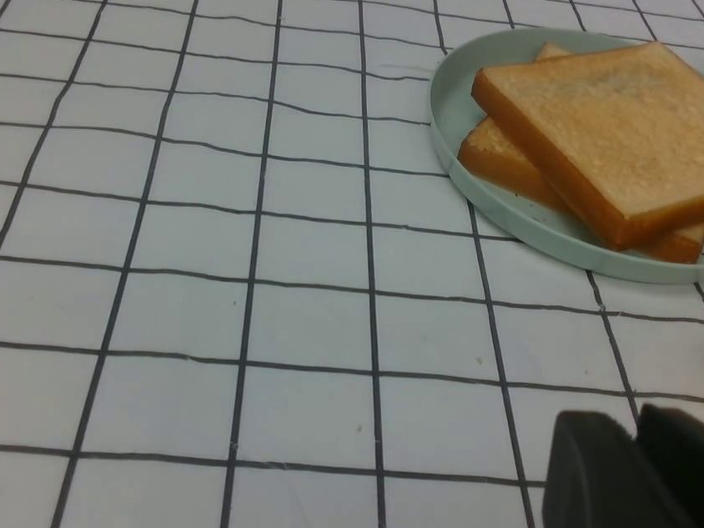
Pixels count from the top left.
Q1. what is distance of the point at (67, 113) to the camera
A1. 33.6 cm.

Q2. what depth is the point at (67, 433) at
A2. 22.5 cm.

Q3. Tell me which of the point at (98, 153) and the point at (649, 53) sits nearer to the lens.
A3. The point at (98, 153).

